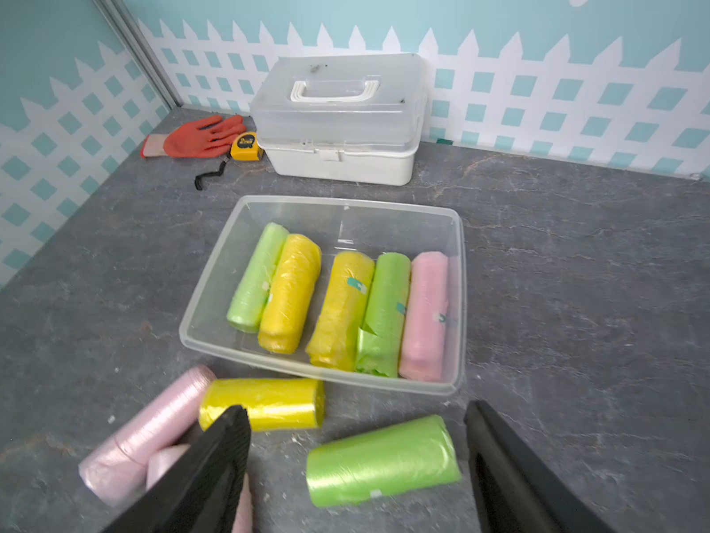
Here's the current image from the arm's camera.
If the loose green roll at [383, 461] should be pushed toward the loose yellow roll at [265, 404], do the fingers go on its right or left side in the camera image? right
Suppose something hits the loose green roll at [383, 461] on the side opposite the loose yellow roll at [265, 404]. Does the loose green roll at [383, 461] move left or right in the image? left
